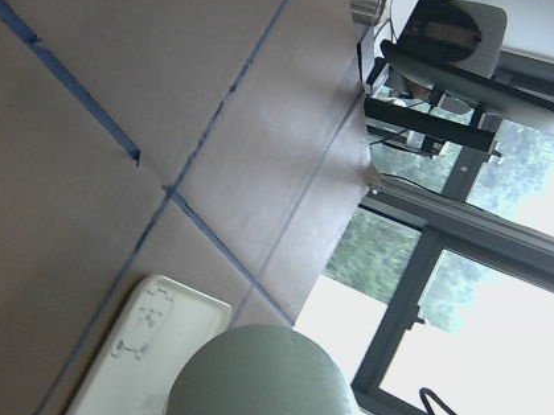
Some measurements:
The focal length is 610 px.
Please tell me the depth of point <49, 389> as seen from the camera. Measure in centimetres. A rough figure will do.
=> 58 centimetres
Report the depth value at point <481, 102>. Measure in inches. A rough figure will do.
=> 42 inches
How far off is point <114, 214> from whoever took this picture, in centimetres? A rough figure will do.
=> 57 centimetres
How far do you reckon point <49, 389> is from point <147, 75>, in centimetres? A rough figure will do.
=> 31 centimetres
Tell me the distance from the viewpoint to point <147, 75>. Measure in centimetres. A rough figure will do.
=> 53 centimetres
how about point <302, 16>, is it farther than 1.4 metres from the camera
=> no
